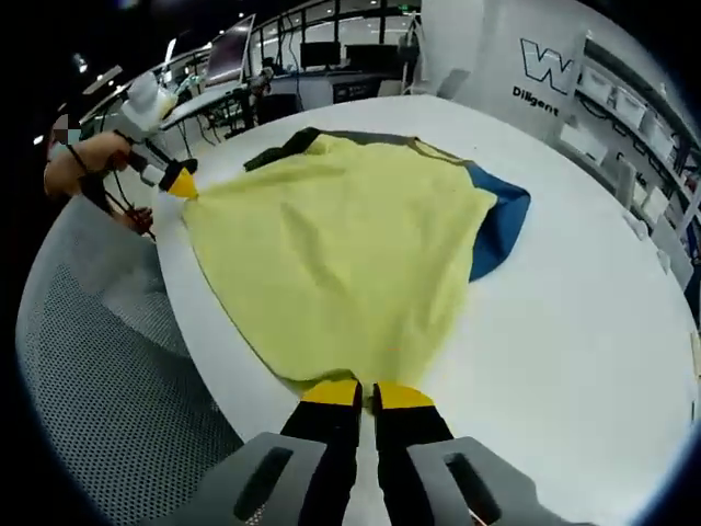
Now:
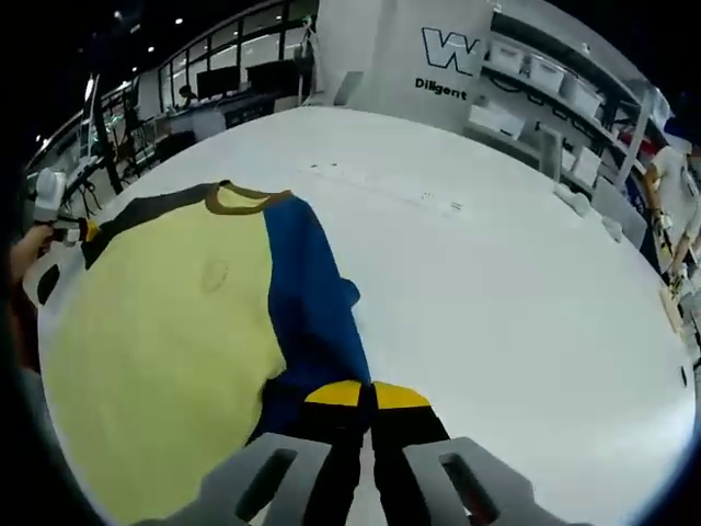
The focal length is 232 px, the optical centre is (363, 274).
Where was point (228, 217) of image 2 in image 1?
[437, 161]
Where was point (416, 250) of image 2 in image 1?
[548, 215]
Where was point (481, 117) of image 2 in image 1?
[570, 137]
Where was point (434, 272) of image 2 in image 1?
[558, 227]
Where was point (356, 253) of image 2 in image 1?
hidden
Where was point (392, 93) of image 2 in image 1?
[491, 96]
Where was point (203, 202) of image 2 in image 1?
[405, 145]
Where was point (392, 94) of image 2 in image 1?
[491, 97]
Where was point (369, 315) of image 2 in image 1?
[535, 234]
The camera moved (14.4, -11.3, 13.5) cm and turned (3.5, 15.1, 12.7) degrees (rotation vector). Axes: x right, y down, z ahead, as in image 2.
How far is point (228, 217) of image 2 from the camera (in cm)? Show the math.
Match in image 1: (437, 161)
Lens distortion: too large to triangulate
Estimated depth ≈ 23.0 cm
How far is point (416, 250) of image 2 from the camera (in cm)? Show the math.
Match in image 1: (548, 215)
Lens distortion: too large to triangulate
Estimated depth ≈ 22.7 cm
